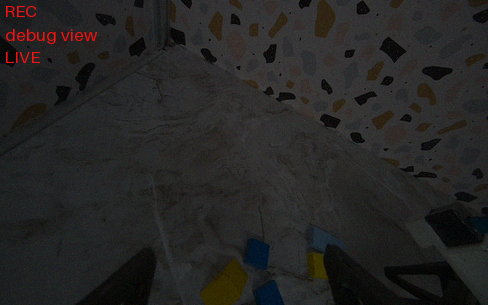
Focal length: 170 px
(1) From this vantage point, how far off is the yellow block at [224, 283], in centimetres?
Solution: 19.6 cm
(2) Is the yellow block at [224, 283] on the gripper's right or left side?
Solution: Left
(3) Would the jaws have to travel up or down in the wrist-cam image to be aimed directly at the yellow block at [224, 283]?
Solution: Down
